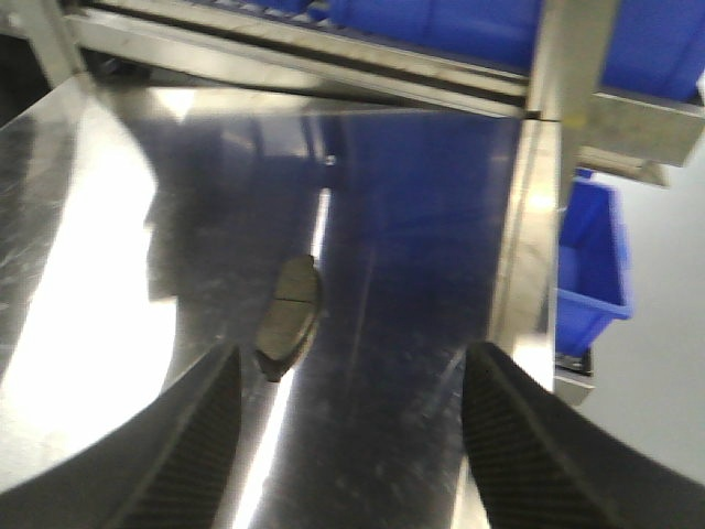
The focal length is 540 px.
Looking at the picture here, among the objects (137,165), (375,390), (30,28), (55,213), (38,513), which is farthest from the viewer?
(30,28)

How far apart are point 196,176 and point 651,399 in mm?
1082

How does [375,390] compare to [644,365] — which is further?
[644,365]

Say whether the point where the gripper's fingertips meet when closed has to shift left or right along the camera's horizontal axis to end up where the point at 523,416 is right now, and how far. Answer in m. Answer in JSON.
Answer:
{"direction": "right", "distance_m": 0.027}

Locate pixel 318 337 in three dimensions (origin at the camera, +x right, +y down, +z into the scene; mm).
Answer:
(-25, 66, 398)

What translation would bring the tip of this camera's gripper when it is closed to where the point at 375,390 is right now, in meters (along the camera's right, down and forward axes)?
(0.015, 0.066, 0.245)

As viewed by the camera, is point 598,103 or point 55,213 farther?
point 598,103

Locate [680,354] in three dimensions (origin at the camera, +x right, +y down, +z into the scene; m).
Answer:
(0.727, 0.238, 1.222)

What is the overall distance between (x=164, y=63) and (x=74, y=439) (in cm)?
50.4

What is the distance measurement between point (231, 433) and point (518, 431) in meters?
0.057

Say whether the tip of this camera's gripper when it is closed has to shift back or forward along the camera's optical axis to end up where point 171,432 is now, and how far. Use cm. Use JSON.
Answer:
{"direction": "back", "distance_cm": 3.9}

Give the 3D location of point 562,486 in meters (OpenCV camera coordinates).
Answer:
(0.027, 0.031, 0.071)

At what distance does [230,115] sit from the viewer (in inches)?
24.89

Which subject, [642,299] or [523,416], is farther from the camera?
[642,299]

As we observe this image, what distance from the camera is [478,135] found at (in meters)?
0.586

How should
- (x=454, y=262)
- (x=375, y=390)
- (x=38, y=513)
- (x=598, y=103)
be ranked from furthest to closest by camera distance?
(x=598, y=103) > (x=454, y=262) > (x=375, y=390) > (x=38, y=513)

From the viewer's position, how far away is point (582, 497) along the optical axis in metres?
0.066

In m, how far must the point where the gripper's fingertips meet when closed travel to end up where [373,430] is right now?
0.240

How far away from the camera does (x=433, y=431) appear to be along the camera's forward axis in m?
0.342

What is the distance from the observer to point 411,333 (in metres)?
0.398

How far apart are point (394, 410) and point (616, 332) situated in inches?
43.60

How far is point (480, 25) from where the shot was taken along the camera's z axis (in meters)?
0.651

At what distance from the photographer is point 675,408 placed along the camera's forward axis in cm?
115.5

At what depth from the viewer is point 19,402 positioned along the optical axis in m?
0.370

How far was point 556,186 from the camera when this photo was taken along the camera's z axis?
0.519 meters

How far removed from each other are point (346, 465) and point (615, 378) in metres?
1.066

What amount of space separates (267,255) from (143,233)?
118 millimetres
